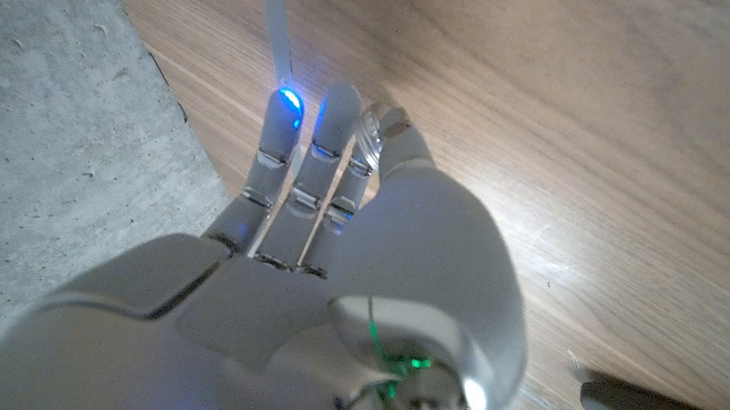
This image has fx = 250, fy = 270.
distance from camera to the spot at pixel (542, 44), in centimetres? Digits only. 10.9
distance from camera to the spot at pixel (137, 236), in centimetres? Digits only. 43.9
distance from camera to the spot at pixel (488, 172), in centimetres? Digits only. 16.8
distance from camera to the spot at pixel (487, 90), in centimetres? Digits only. 13.3
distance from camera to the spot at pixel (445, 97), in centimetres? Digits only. 14.8
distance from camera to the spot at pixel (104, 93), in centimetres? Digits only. 30.0
